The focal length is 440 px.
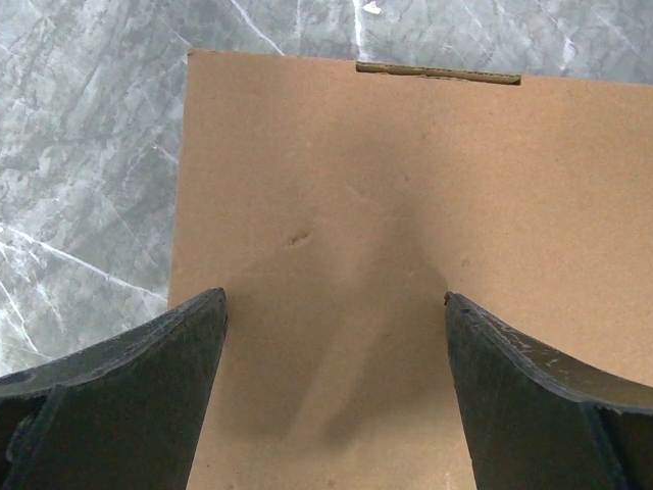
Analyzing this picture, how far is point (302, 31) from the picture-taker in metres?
0.221

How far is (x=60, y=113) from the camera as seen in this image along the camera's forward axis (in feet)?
0.722

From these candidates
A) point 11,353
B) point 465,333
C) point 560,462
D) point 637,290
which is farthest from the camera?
point 11,353

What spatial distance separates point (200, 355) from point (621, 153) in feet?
0.521

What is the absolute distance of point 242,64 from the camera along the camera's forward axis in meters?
0.157

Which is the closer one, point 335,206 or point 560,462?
point 560,462

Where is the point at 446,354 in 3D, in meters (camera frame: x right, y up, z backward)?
(0.042, -0.038, -0.151)

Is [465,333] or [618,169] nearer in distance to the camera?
[465,333]

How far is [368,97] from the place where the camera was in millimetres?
156

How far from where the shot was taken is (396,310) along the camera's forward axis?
0.151m

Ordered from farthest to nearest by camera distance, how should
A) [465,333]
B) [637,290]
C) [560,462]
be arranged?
[637,290] > [465,333] > [560,462]

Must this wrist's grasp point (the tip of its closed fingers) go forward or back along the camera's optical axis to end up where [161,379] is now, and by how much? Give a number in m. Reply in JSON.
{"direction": "back", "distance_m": 0.049}

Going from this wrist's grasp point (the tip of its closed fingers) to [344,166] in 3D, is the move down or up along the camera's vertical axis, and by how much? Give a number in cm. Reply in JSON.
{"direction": "up", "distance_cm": 4.6}

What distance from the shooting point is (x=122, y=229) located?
21.8 cm

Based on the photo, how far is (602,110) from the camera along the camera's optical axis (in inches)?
6.09

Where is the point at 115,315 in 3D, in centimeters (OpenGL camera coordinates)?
(-10.1, -3.4, -21.6)

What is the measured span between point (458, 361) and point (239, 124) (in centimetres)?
10.7

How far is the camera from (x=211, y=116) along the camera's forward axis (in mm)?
155

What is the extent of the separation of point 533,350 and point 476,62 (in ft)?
0.580

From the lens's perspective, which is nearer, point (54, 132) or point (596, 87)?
point (596, 87)

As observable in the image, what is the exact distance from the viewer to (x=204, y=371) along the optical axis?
12.8cm

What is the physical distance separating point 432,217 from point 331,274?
4.0 centimetres

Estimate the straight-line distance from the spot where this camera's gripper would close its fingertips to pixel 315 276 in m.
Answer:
0.010

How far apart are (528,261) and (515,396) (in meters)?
0.081

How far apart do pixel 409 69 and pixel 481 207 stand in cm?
5.6

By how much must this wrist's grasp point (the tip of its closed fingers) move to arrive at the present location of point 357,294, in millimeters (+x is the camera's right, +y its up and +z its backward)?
(8, 1, -2)

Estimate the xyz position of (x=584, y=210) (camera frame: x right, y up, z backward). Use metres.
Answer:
(0.093, 0.012, -0.152)
